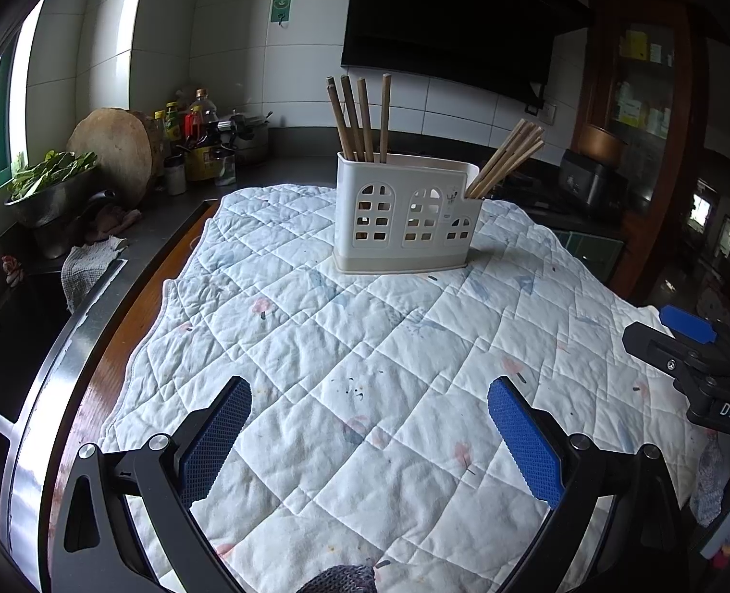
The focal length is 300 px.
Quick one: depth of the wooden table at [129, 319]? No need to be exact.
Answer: 28 cm.
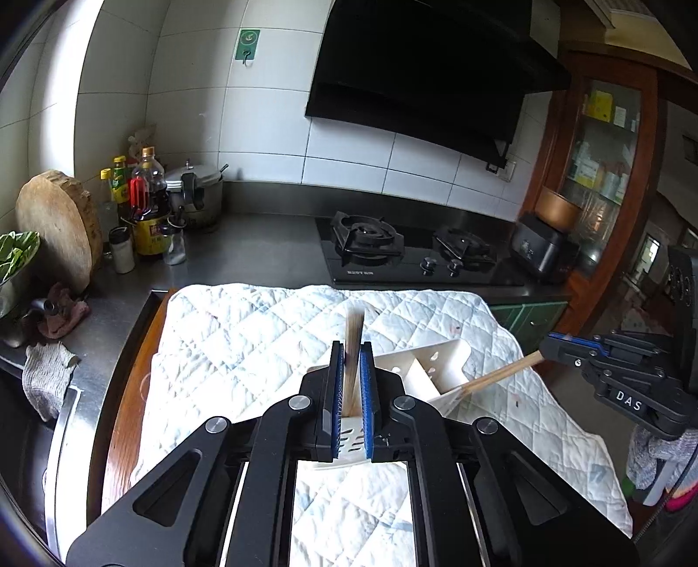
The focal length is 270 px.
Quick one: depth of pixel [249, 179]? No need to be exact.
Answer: 91 cm.
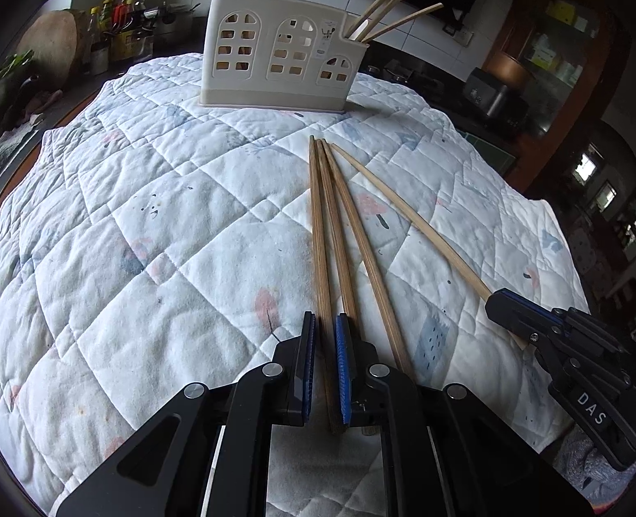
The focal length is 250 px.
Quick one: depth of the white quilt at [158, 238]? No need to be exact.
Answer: 13 cm.
